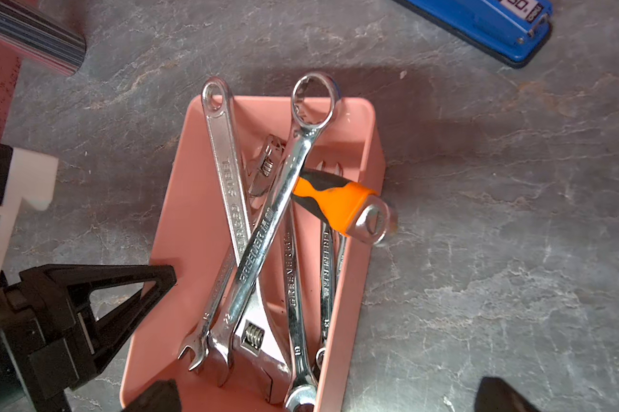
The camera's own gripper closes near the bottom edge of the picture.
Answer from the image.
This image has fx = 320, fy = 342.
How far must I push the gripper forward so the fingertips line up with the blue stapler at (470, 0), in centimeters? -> 21.4 centimeters
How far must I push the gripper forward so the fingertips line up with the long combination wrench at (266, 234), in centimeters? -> 14.8 centimeters
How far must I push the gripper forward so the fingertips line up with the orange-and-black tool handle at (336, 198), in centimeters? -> 10.6 centimeters
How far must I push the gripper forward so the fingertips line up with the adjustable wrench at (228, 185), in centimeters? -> 17.2 centimeters
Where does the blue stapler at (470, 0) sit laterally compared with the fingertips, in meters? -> right by 0.106 meters
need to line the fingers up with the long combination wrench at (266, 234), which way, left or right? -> left
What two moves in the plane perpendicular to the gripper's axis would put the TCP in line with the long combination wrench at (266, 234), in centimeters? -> left by 4.4 centimeters, then down by 3.1 centimeters
